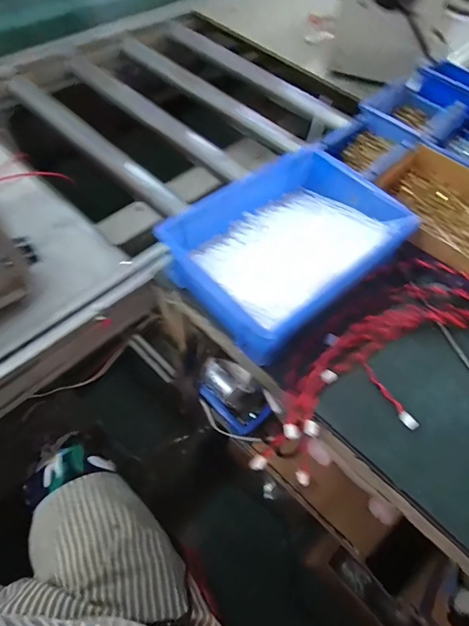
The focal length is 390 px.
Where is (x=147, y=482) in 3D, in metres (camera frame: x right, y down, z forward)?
(-0.252, 0.491, 1.123)

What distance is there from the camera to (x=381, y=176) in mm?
598

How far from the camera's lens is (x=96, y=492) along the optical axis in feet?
1.827

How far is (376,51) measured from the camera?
823 mm

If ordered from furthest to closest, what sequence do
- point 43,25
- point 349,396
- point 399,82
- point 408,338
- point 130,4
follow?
point 130,4 → point 43,25 → point 399,82 → point 408,338 → point 349,396

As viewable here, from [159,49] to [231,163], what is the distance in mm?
546

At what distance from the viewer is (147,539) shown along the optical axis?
0.520 metres

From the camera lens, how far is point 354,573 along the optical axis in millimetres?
878

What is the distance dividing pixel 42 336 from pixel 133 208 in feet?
1.689

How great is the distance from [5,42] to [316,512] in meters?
1.268

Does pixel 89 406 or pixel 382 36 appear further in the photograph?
pixel 89 406

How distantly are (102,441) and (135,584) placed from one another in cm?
74.1

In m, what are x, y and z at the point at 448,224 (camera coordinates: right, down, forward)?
(0.337, -0.139, 0.609)

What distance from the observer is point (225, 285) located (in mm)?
505

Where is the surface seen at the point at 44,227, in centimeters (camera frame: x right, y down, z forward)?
(-30.4, -13.7, 62.1)

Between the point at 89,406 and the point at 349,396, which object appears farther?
the point at 89,406

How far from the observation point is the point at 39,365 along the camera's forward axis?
50.7cm

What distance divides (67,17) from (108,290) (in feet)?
3.188

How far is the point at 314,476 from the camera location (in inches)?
29.90

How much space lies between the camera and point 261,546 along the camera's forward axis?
1.019m

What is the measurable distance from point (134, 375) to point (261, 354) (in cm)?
85.6

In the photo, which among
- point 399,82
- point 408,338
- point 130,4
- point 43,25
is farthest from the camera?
point 130,4
